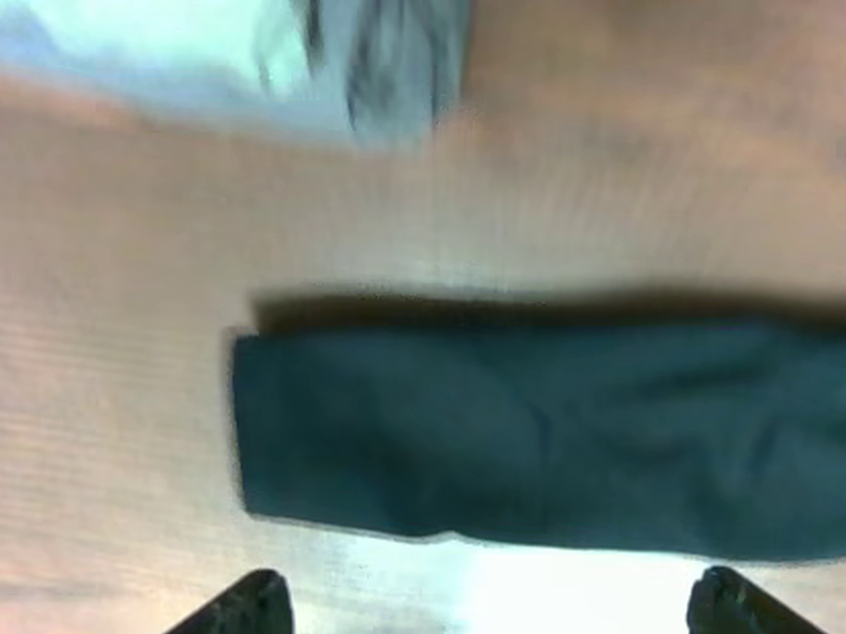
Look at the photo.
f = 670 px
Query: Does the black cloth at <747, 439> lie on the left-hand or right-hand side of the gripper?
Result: right
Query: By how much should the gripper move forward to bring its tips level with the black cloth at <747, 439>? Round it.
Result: roughly 5 in
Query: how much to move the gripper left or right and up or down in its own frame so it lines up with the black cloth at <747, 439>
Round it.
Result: right 4 in / down 2 in
